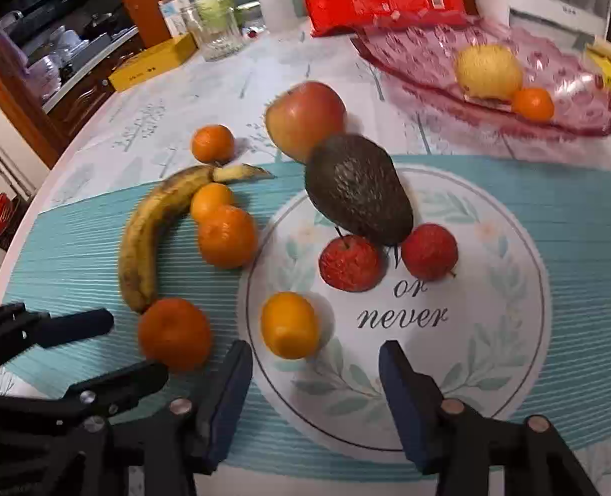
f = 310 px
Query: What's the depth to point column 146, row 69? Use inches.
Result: roughly 19.3 in
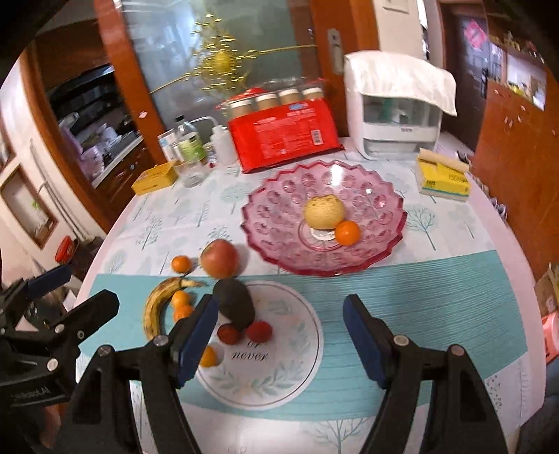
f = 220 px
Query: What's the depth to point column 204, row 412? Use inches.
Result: roughly 8.6 in
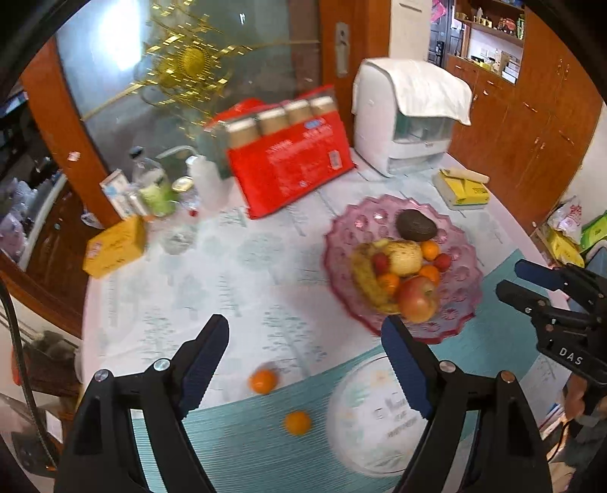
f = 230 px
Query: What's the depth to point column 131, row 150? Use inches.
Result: roughly 14.1 in
